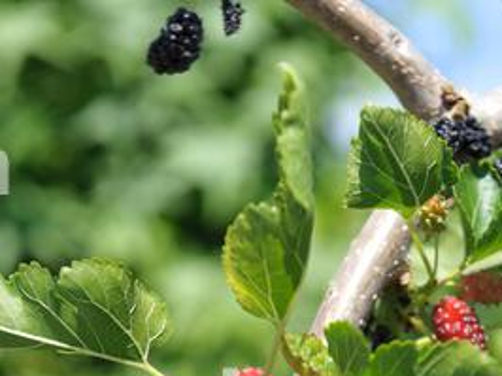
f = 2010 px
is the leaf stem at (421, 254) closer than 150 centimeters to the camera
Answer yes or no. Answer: Yes
